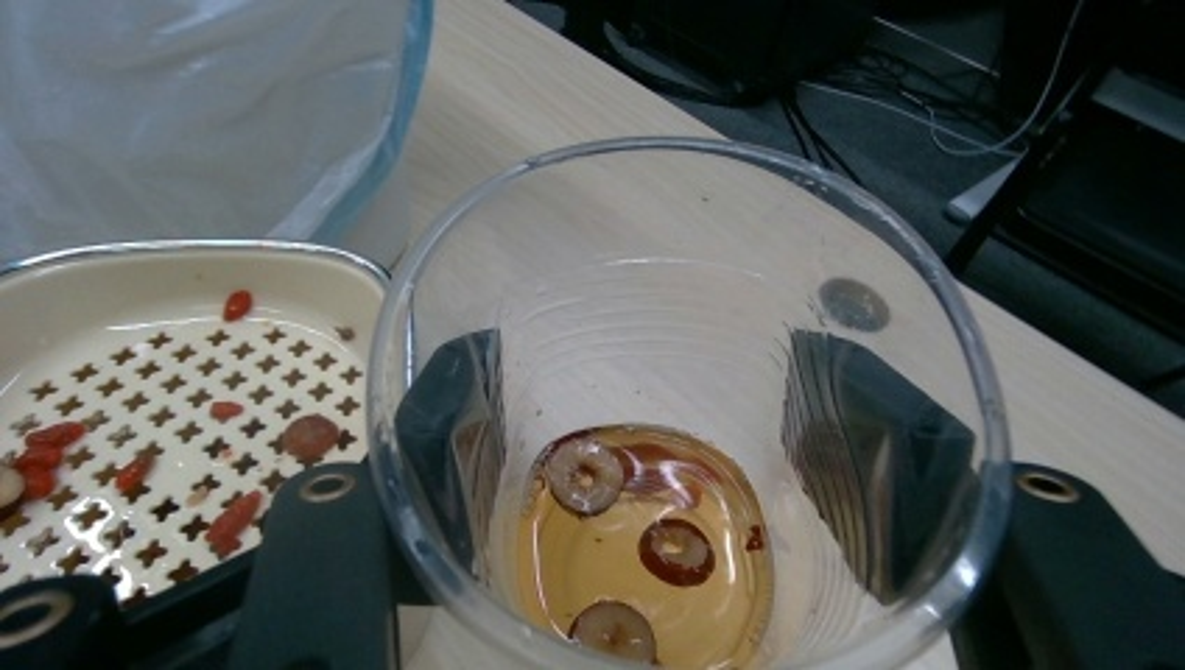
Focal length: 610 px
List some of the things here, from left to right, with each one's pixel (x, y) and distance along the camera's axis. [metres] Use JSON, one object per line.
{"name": "red goji berry", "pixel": [40, 484], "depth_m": 0.168}
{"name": "red goji berry", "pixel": [46, 456], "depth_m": 0.171}
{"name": "red goji berry", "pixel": [62, 434], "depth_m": 0.178}
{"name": "clear plastic bag", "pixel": [121, 118], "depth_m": 0.192}
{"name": "red goji berry", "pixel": [132, 475], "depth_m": 0.172}
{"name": "cream perforated tray", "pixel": [185, 367], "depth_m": 0.200}
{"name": "red goji berry", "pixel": [222, 411], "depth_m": 0.190}
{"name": "red goji berry", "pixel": [224, 534], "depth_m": 0.166}
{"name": "red goji berry", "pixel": [236, 305], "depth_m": 0.213}
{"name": "brown dried fruit slice", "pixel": [311, 436], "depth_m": 0.188}

